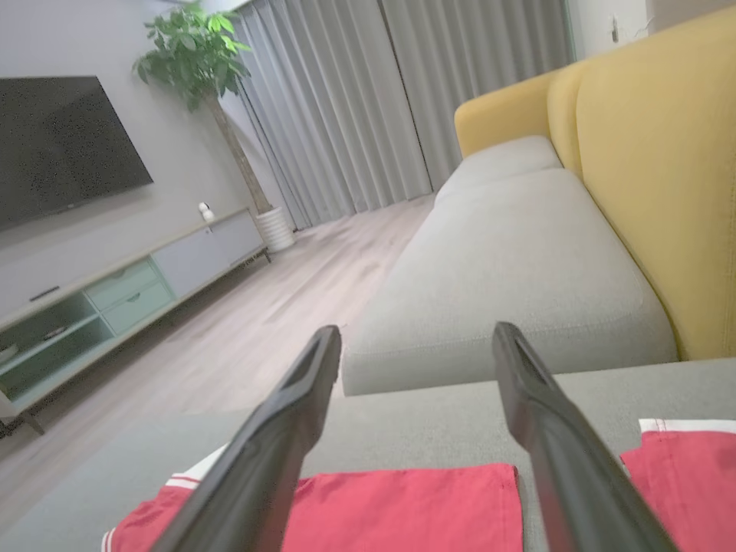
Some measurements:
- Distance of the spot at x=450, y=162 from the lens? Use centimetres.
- 365.9 cm
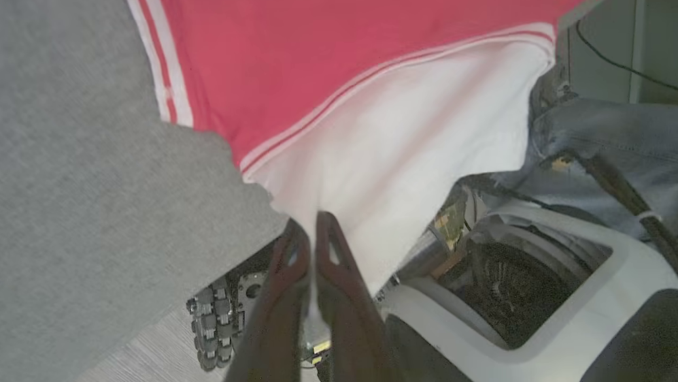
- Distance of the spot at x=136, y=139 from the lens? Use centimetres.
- 16.6 cm
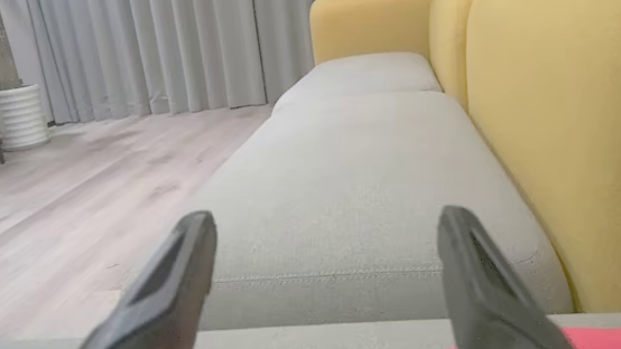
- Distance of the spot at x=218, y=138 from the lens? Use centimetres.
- 301.4 cm
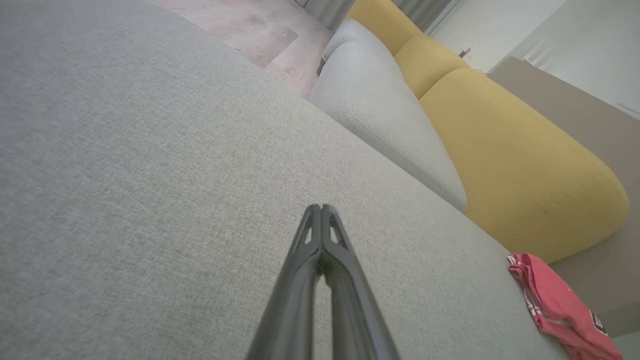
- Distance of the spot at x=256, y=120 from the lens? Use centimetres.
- 26.9 cm
